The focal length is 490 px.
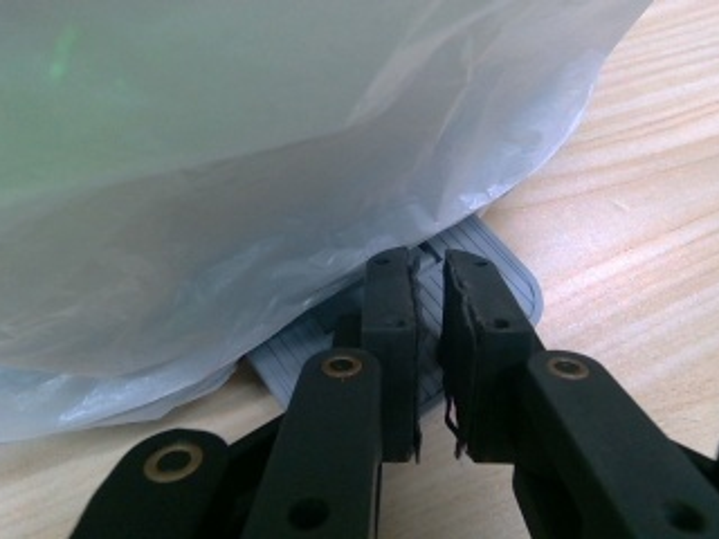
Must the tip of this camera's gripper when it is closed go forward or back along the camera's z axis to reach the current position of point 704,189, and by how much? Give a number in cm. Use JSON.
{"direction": "forward", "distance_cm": 4.8}

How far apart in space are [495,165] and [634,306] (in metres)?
0.074

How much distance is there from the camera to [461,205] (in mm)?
90

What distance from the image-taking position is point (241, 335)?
84 mm

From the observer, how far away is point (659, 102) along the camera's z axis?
194 mm

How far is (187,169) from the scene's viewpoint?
0.205ft

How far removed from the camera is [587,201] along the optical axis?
0.516 feet

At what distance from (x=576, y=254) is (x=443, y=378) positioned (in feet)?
0.239

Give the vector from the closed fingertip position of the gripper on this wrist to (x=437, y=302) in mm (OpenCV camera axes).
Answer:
(0, -1, -11)

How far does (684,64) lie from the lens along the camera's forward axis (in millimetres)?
213

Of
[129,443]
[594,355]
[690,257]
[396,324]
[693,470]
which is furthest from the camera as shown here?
[690,257]

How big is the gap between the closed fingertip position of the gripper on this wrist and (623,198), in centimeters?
9.1

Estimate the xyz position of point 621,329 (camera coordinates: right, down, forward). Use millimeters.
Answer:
(70, 16, 127)

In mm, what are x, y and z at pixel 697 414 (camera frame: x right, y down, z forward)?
(81, 35, 111)

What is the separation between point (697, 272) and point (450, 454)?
0.099m

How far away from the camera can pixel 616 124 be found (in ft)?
0.604

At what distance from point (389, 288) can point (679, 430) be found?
0.081 m

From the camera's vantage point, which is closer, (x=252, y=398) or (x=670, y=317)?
(x=252, y=398)

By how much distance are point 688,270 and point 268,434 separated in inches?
5.28

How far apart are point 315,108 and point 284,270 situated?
0.028m

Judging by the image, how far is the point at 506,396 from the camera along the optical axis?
2.92 inches

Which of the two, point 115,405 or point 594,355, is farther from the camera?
point 594,355

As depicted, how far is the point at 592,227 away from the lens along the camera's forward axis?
0.150 meters

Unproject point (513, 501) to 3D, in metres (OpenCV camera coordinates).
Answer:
(0.033, 0.049, 0.101)

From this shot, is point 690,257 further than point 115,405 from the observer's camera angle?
Yes

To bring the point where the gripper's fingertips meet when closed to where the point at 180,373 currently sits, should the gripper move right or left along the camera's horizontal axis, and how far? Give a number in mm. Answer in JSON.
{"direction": "left", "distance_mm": 46}

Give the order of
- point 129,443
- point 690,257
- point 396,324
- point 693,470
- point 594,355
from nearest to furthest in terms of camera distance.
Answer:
point 693,470
point 396,324
point 129,443
point 594,355
point 690,257
